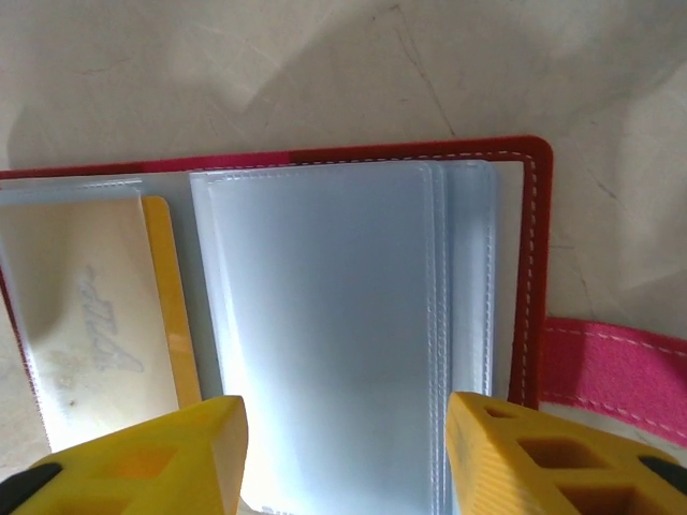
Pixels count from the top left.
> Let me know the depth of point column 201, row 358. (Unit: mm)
119
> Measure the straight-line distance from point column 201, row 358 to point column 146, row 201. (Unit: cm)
5
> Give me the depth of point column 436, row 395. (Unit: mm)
98
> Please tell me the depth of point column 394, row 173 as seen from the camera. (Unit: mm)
90
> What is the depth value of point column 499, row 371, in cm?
10
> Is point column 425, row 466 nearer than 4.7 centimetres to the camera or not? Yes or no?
no
